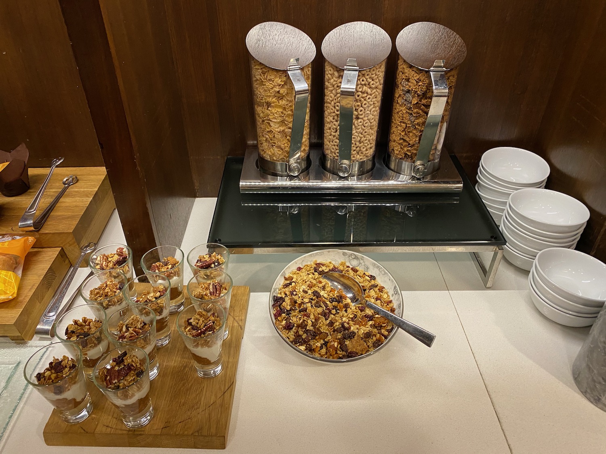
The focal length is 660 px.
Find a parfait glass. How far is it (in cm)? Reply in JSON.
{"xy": [60, 380], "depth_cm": 86.6}
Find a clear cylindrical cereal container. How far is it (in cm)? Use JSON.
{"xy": [281, 95], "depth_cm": 113.3}
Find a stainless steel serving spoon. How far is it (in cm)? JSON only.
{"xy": [358, 298], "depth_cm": 106.1}
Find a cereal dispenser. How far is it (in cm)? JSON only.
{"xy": [353, 95], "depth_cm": 109.1}
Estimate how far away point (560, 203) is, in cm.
122.0
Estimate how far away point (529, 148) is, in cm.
134.6
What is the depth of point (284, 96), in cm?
113.3
